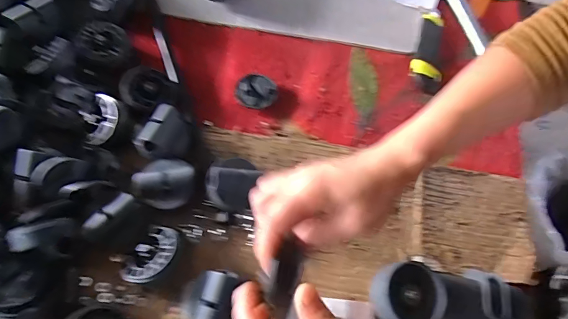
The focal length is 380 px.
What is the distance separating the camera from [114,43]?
52.0 centimetres

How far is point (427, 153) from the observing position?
284 mm

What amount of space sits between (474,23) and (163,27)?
0.493m

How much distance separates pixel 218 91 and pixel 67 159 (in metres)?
0.211

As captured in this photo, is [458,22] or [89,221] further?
[458,22]

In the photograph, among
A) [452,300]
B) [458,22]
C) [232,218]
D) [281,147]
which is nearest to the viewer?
[452,300]

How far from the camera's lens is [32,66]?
481mm

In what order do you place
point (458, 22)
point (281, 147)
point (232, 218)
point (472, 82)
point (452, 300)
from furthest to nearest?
point (458, 22)
point (281, 147)
point (232, 218)
point (452, 300)
point (472, 82)

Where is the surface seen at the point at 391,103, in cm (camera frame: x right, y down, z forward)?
(15.5, -8.1, 55.0)

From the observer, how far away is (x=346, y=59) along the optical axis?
57.1cm

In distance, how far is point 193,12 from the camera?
0.595 metres

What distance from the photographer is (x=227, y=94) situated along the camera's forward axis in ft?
1.763

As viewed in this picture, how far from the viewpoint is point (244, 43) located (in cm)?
57.9

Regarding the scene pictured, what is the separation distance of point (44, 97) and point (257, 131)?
0.875ft

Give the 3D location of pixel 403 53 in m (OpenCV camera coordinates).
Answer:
(0.182, -0.162, 0.580)

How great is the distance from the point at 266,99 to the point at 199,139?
108 millimetres

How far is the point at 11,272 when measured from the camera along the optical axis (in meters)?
0.387

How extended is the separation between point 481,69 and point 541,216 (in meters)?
0.417

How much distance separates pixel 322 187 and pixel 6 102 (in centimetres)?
40.8

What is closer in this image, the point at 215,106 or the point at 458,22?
the point at 215,106

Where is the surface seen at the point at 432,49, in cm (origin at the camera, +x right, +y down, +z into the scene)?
(22.5, -16.7, 57.8)

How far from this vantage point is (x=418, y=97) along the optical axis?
21.74 inches
